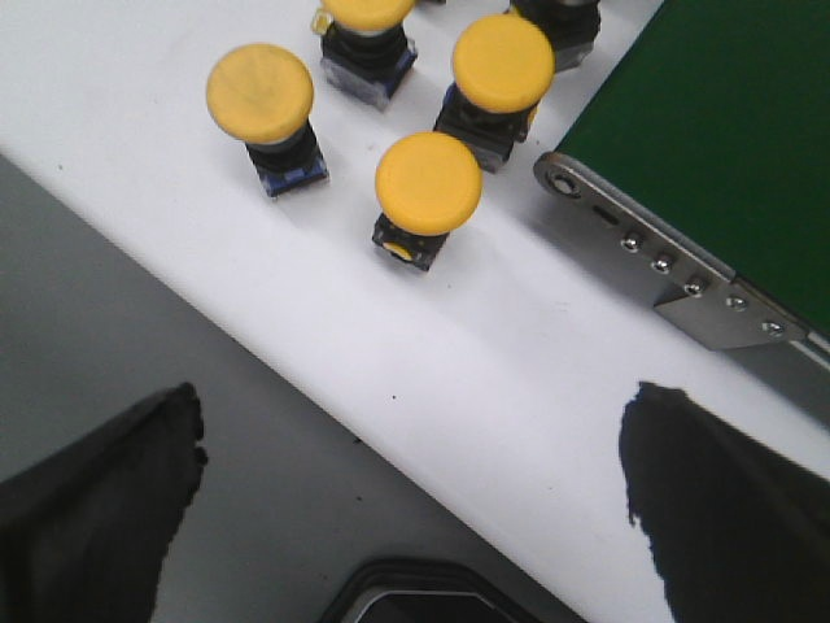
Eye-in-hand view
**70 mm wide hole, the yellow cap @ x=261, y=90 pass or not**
Yes

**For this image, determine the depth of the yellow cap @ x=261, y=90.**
0.227 m

